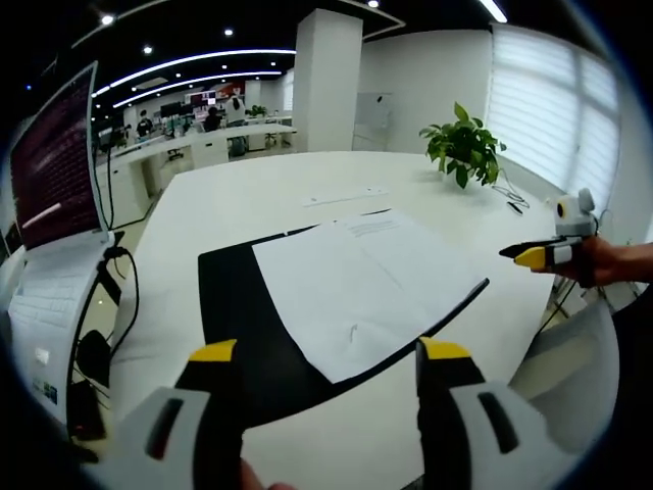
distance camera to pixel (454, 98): 1.853 m.
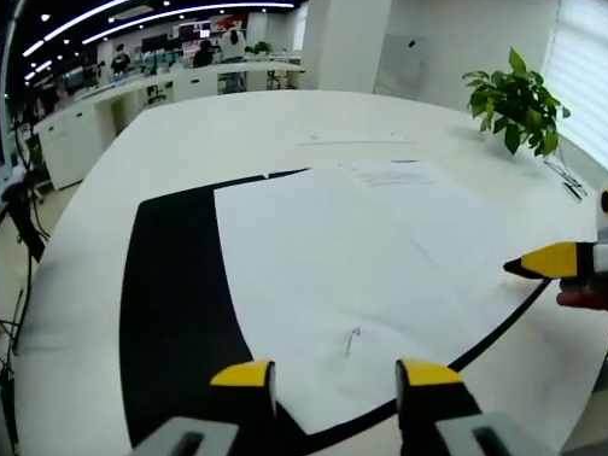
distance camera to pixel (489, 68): 1.677 m.
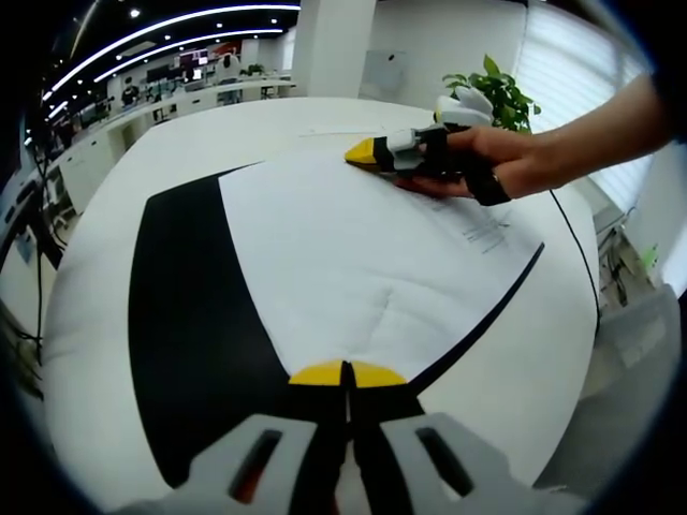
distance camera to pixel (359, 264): 0.174 m.
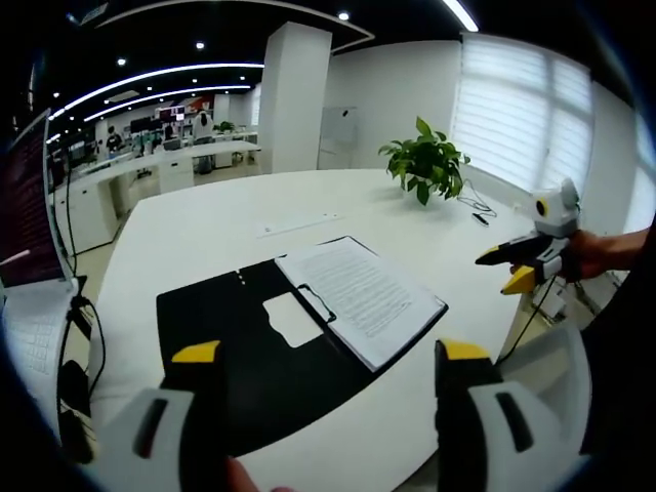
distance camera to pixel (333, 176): 1.146 m.
